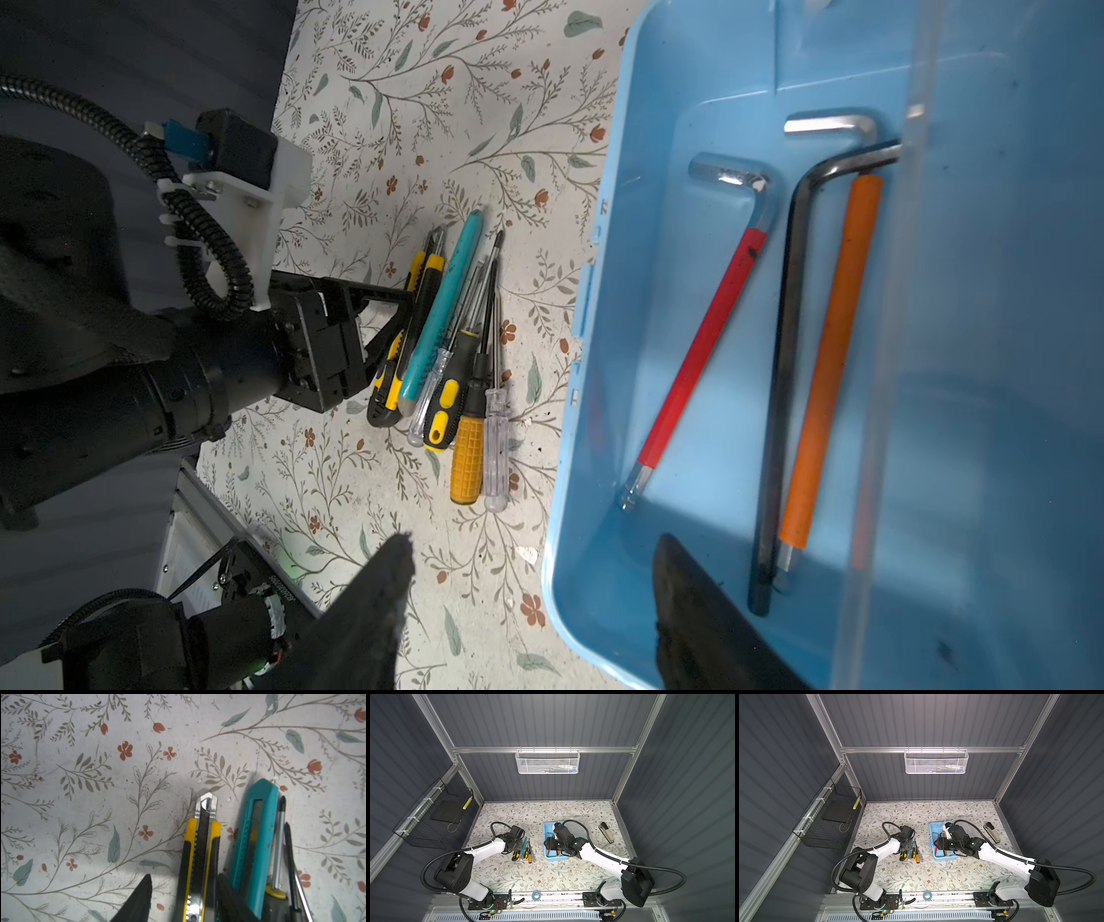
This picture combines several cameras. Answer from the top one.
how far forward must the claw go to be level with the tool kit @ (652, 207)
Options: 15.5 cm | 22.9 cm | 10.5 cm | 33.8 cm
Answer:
15.5 cm
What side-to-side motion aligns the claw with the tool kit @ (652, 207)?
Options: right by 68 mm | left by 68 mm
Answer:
right by 68 mm
